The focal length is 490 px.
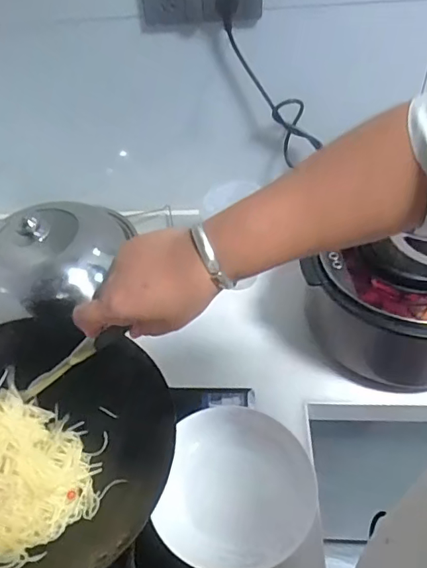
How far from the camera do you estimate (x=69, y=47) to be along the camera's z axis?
871mm

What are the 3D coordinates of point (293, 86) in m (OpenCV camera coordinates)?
(0.157, -0.390, 0.963)

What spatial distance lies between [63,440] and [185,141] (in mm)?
603

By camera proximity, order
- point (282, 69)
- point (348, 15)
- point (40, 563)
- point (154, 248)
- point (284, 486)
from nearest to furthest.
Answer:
point (154, 248), point (40, 563), point (284, 486), point (348, 15), point (282, 69)

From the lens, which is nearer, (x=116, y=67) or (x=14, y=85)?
(x=116, y=67)

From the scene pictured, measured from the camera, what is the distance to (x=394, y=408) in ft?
2.35

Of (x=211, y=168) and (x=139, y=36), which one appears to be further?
(x=211, y=168)

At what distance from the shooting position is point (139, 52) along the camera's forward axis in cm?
80.8

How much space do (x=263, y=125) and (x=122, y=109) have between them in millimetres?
285

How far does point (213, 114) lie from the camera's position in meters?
0.87

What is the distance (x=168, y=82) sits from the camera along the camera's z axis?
84.3 centimetres

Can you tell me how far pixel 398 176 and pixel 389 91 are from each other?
75.6 cm

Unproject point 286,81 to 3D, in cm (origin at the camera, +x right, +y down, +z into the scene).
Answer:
(14.1, -39.3, 94.7)

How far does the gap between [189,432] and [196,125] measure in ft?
1.82

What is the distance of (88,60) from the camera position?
2.889ft

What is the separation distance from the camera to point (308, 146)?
854 millimetres

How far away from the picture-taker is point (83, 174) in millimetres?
1085

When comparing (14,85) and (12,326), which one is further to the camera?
(14,85)

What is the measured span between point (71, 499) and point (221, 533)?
182mm

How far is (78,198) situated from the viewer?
1.12m

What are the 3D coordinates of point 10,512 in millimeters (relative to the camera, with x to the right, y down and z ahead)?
(-218, 245, 515)

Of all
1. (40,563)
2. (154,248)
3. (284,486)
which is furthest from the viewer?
(284,486)

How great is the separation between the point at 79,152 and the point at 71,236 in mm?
289
